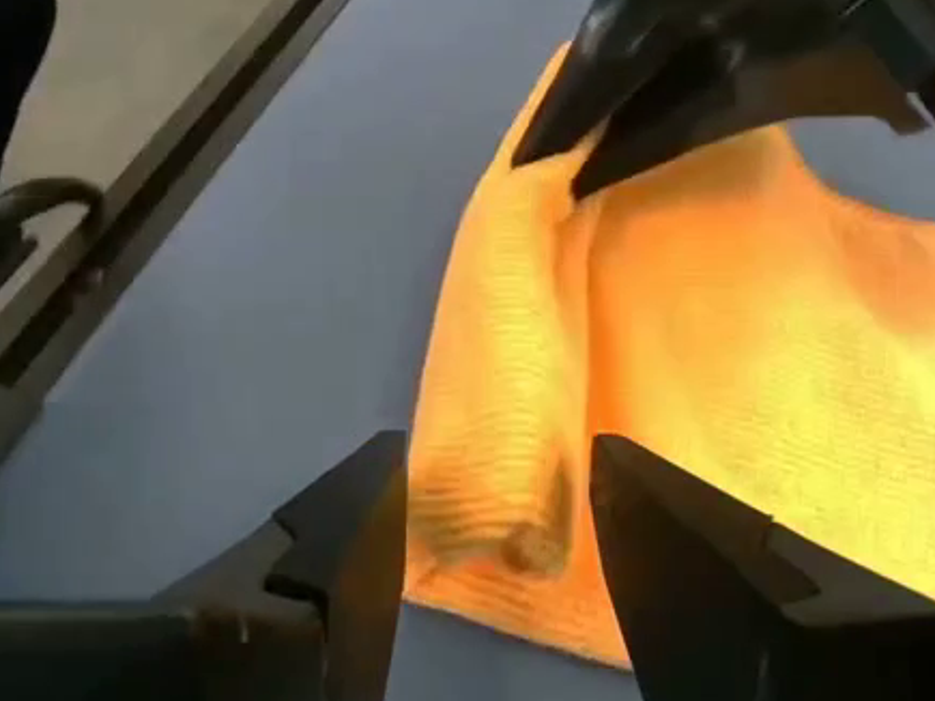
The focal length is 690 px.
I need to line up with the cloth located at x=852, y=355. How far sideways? right 3.7 inches
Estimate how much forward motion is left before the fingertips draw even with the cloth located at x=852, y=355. 2.3 inches
